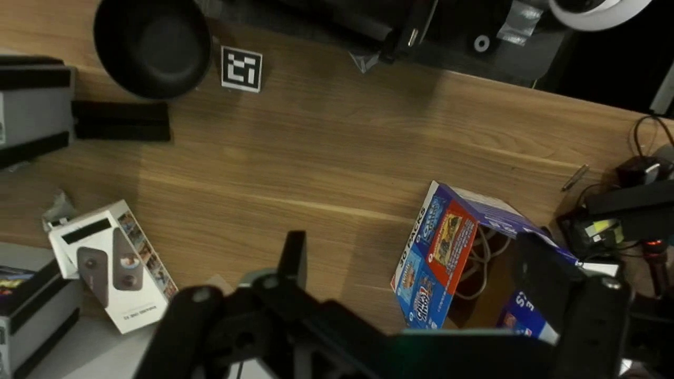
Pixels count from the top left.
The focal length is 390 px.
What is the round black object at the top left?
A black bowl or pan
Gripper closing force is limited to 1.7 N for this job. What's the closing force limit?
1.7 N
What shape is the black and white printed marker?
The black and white printed marker is square.
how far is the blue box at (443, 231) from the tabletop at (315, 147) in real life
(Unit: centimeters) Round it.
27 cm
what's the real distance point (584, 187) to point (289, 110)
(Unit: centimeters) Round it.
59 cm
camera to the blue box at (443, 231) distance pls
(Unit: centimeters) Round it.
64 cm
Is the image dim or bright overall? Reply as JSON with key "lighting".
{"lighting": "dim"}
